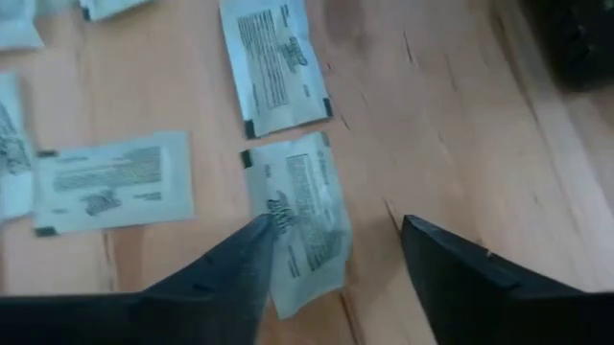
The arm brings its fingertips to the sachet at pixel (x=278, y=206) by translating the gripper 2.2 cm left, 0.4 cm up and 0.7 cm forward.
